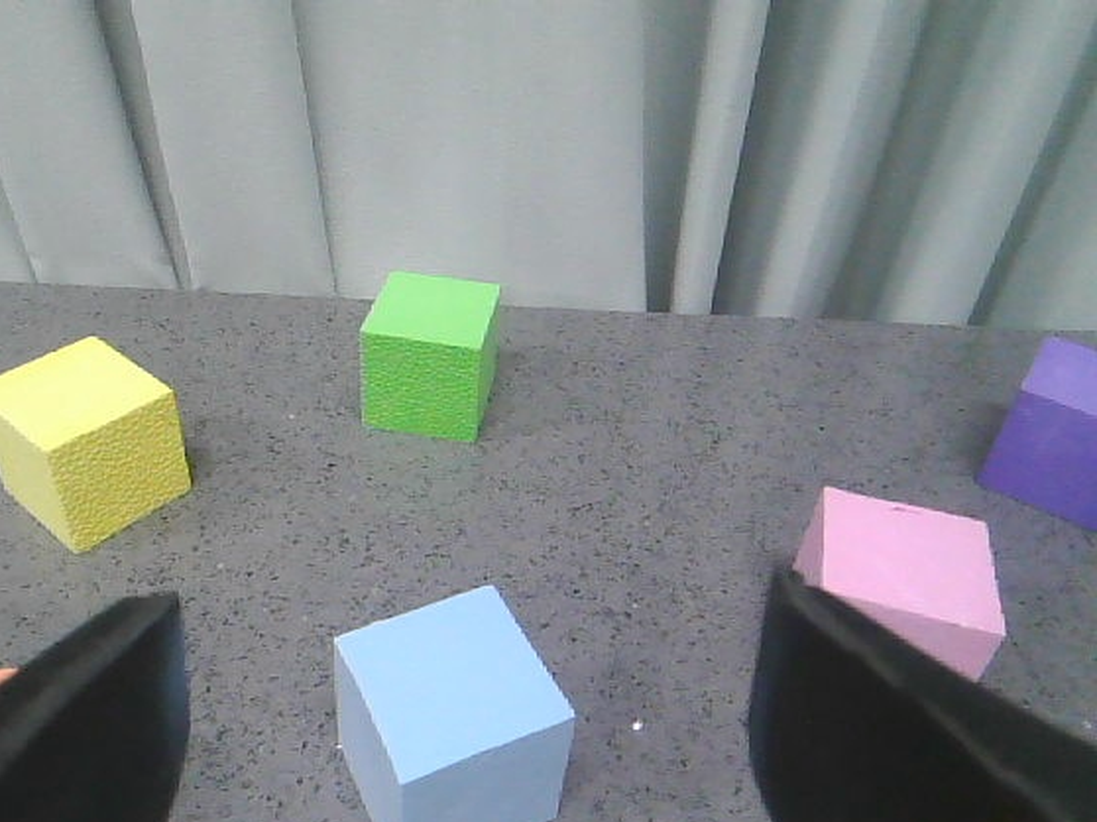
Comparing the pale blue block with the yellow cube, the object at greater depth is the yellow cube.
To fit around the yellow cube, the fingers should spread 8.8 cm.
